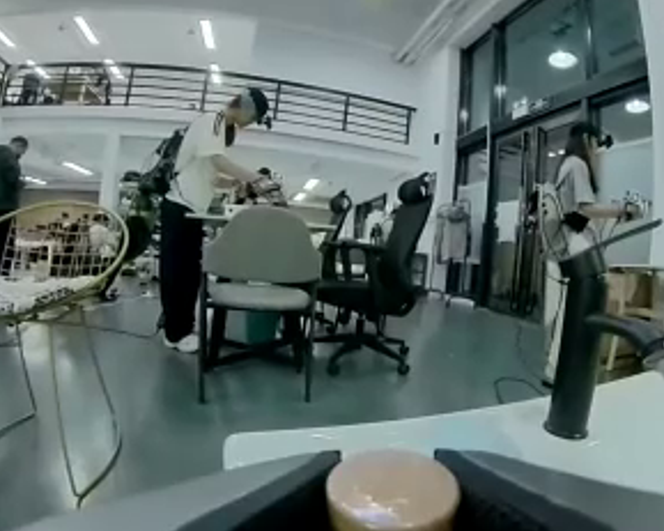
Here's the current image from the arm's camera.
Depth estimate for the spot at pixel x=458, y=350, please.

Around 2368 millimetres

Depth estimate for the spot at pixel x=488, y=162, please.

Around 4736 millimetres

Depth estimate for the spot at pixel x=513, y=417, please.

Around 297 millimetres

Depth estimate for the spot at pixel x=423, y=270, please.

Around 5646 millimetres

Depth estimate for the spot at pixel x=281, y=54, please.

Around 5893 millimetres

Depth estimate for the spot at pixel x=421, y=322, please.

Around 3302 millimetres

